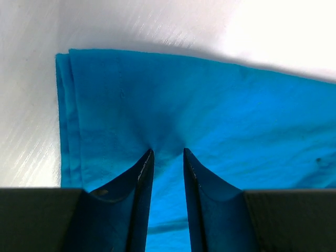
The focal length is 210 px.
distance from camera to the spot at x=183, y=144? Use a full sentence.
Along the camera's viewing axis, the spot at x=183, y=144 is 14.6 cm out.

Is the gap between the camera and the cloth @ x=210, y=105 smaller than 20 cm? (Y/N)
Y

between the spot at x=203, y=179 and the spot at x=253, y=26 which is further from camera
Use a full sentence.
When the spot at x=203, y=179 and the spot at x=253, y=26 are compared by camera distance, the farther is the spot at x=253, y=26.

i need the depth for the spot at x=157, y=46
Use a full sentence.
The depth at the spot at x=157, y=46 is 10.6 cm.

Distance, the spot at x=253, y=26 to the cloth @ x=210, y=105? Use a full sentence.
The estimated distance from the cloth @ x=210, y=105 to the spot at x=253, y=26 is 5.2 cm.

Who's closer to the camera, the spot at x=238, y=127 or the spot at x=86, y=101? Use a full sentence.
In this photo, of the spot at x=238, y=127 and the spot at x=86, y=101, the one closer to the camera is the spot at x=86, y=101.

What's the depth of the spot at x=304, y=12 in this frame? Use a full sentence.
The distance between the lens and the spot at x=304, y=12 is 11.7 cm.

